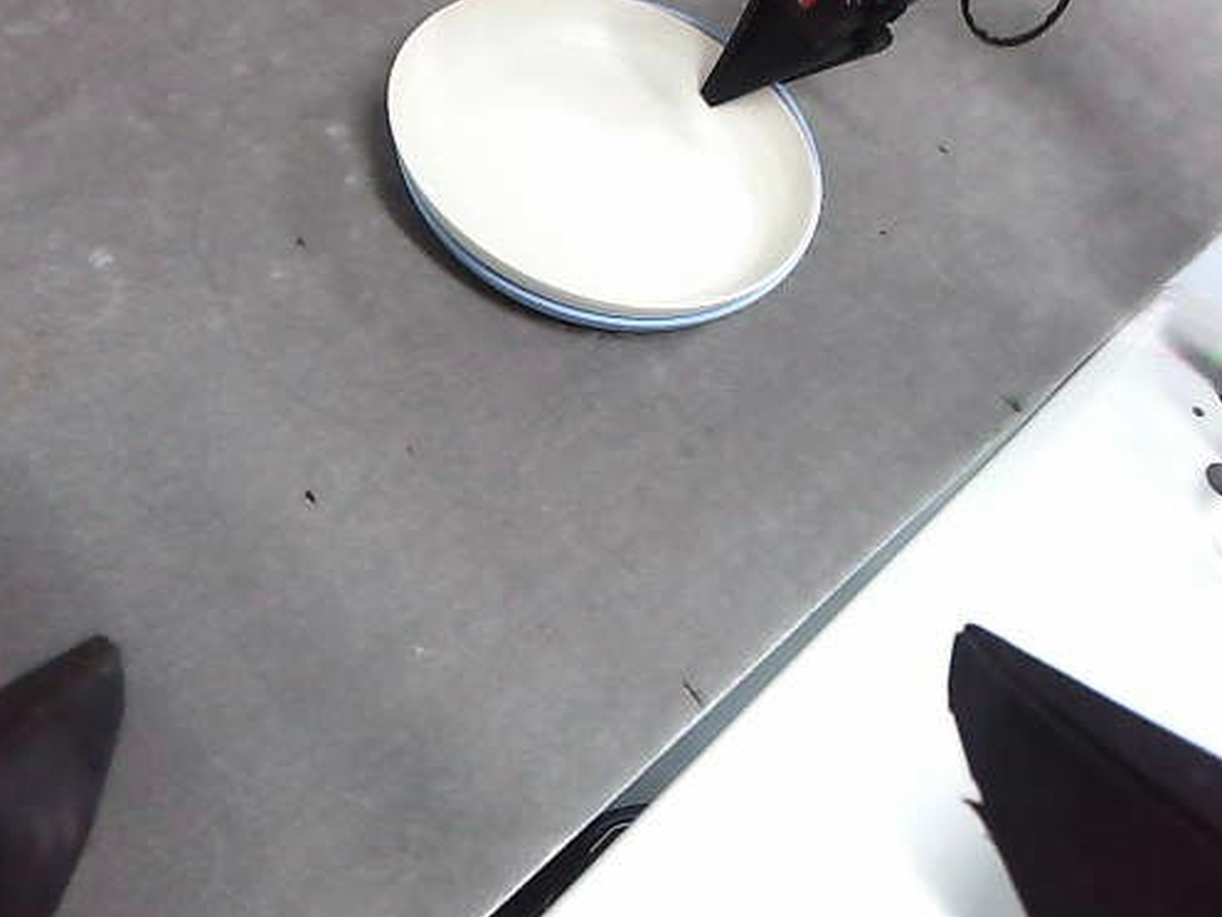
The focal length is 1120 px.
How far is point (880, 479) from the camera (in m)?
0.478
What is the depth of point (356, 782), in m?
0.369
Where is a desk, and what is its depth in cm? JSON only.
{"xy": [107, 297], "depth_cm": 44.7}
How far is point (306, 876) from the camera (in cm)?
35.2
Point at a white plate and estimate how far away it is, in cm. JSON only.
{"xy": [582, 144], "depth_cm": 53.4}
